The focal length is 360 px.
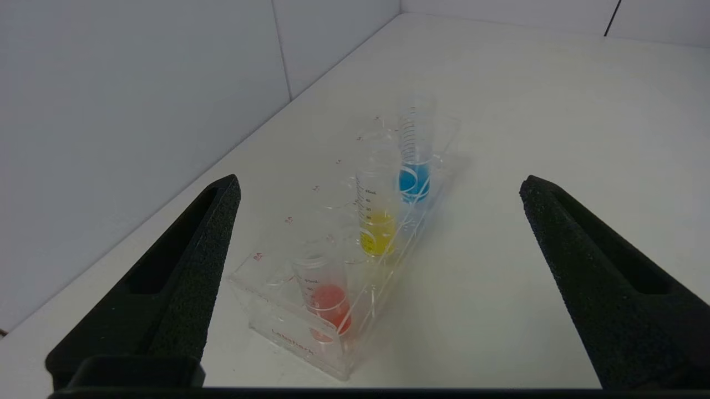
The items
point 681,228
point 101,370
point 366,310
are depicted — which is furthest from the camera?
point 681,228

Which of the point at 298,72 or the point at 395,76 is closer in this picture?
the point at 298,72

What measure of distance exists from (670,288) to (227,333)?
28.0cm

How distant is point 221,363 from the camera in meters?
0.266

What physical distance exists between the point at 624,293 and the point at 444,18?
75.3cm

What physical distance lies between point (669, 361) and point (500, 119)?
44.1cm

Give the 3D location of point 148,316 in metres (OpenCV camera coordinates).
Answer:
(-0.039, 0.023, 0.068)

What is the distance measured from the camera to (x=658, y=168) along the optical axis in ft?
1.250

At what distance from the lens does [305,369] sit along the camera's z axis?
0.852ft

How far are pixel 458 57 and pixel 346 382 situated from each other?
525 millimetres

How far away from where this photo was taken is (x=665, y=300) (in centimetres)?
7.1

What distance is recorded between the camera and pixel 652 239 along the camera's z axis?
31.9 centimetres

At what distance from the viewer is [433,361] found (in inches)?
10.18

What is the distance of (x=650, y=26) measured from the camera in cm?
57.5

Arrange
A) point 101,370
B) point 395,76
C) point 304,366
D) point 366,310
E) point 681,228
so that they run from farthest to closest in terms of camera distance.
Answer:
point 395,76, point 681,228, point 366,310, point 304,366, point 101,370

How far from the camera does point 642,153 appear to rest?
399 millimetres

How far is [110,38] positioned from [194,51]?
82mm

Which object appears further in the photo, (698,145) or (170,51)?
(698,145)

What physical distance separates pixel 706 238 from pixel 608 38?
1.461 feet

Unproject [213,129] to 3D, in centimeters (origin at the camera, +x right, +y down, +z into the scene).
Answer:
(-15.8, -7.7, 40.9)

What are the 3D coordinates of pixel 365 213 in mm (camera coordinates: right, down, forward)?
(10, 12, 255)

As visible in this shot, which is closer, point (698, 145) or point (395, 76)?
point (698, 145)

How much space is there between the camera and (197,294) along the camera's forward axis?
85 millimetres
